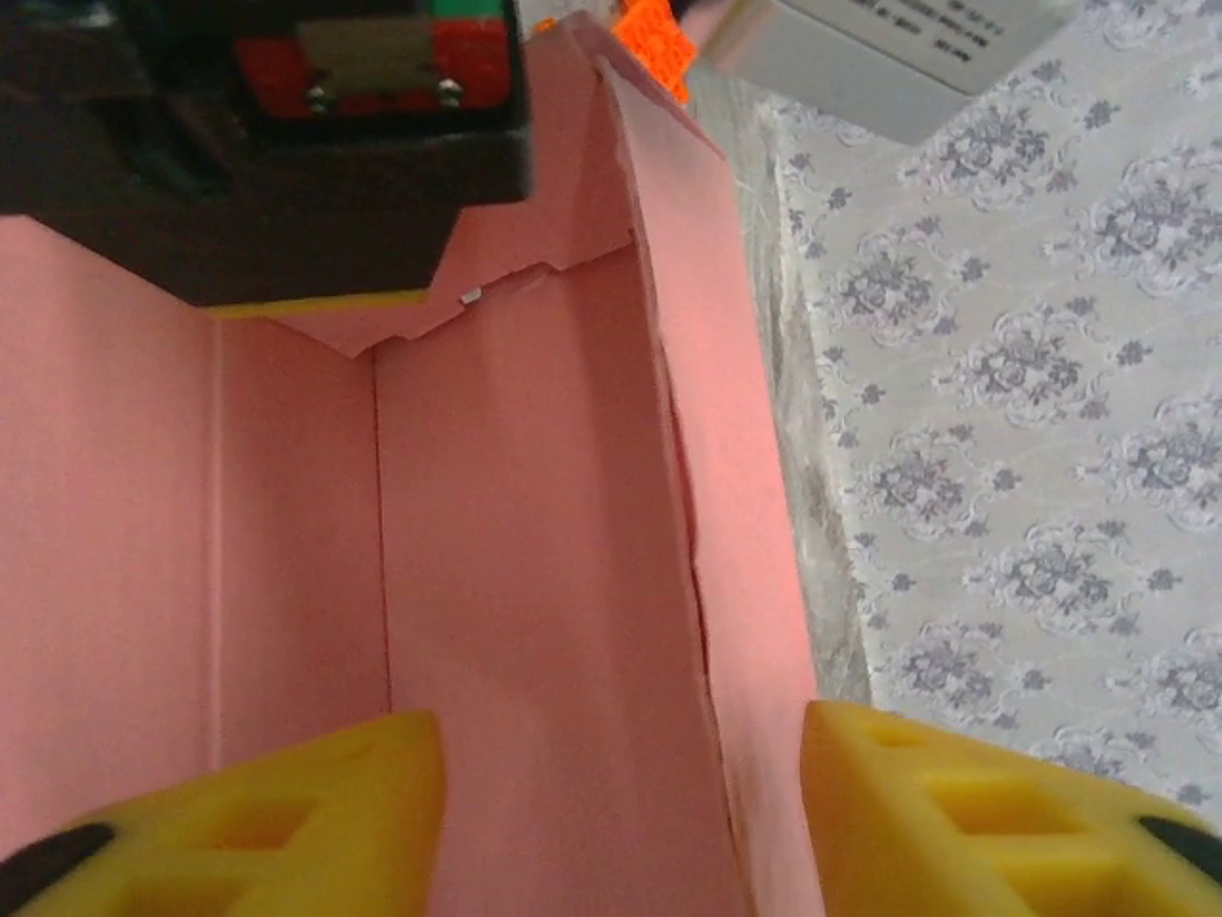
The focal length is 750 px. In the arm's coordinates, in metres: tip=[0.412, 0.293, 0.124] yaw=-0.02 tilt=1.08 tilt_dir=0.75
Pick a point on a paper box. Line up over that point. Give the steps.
Paper box: pixel (489, 505)
Going straight down, the gripper lands at: (252, 705)
Gap right in the picture ≈ 0.031 m
Gap up in the picture ≈ 0.040 m
Picture right, in the arm's axes = (cos(yaw), sin(yaw)) = (cos(-0.02), sin(-0.02)) = (1.000, -0.020)
Picture up, in the arm's axes = (-sin(yaw), cos(yaw)) = (0.020, 1.000)
Move = gap right * picture right + gap up * picture up = 0.031 * (1.000, -0.020) + 0.040 * (0.020, 1.000) = (0.032, 0.039) m
Goal = tip + move = (0.412, 0.293) + (0.032, 0.039) = (0.444, 0.332) m
Length of the move = sqrt(0.032^2 + 0.039^2) = 0.050 m
Lined up before the move (within 0.02 m)? 0.050 >= 0.02, so no
